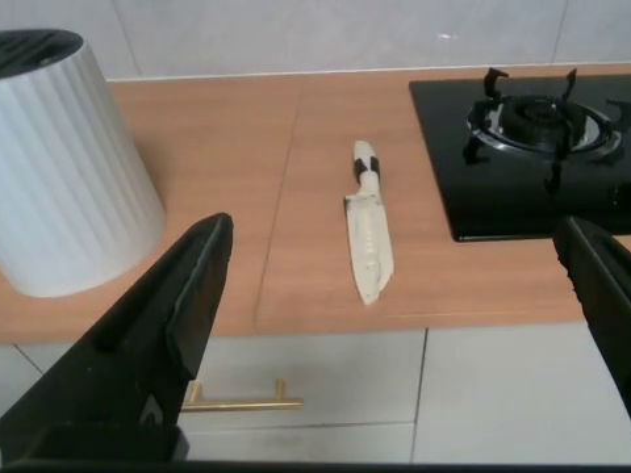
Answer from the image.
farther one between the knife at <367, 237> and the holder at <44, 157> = The knife
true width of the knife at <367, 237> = 4.1 cm
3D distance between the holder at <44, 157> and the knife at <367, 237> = 28.0 cm
